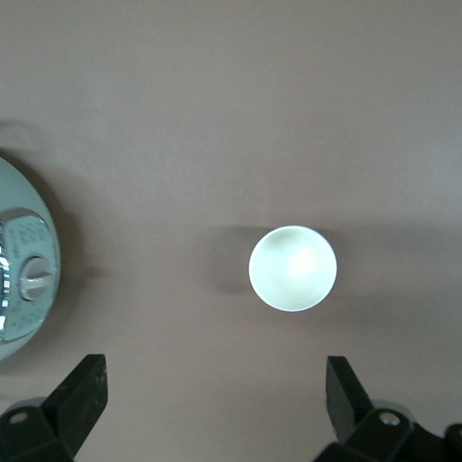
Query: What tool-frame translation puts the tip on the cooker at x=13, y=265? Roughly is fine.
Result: left 180 millimeters / up 24 millimeters / forward 150 millimeters
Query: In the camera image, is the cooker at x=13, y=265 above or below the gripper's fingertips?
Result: above
